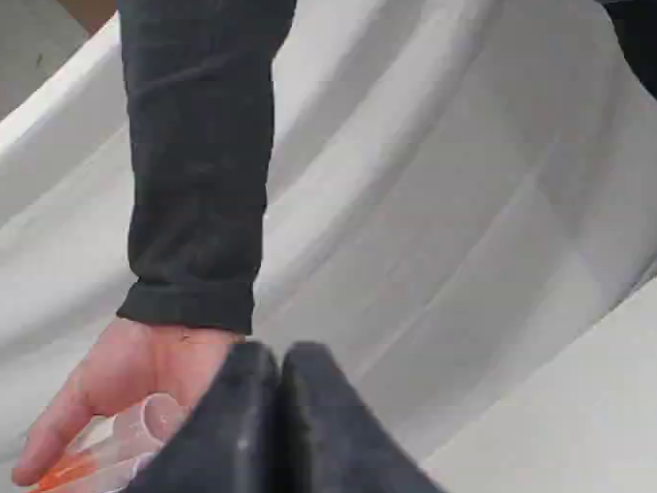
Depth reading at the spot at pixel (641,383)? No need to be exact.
~532 mm
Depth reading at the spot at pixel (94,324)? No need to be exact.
~1065 mm
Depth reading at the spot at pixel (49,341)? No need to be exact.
~1067 mm
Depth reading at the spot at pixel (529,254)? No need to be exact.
~1136 mm
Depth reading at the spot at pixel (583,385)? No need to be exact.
~576 mm
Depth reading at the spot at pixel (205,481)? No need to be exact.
~80 mm
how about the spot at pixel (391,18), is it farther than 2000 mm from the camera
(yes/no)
No
